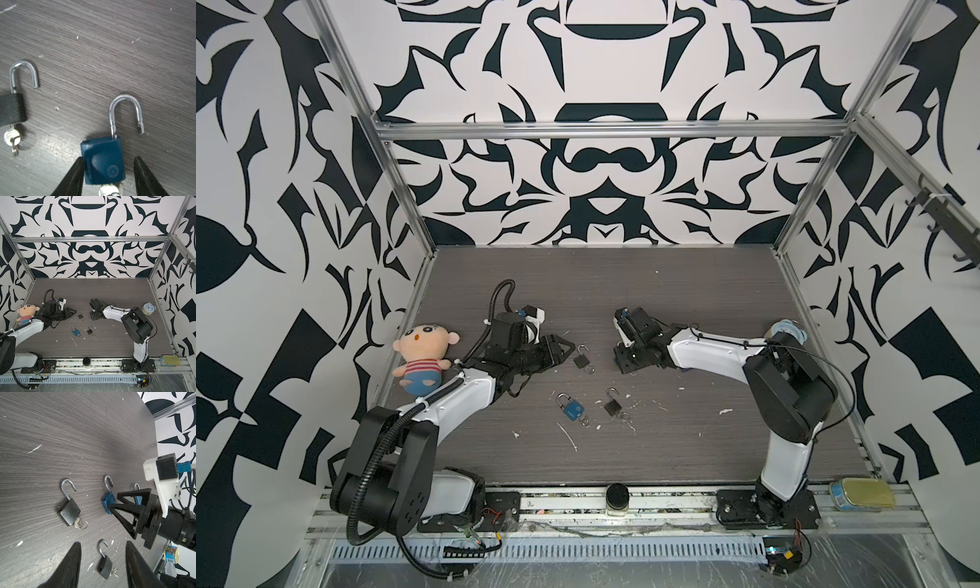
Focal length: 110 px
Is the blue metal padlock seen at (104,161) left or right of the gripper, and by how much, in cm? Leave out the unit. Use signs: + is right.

-0.4

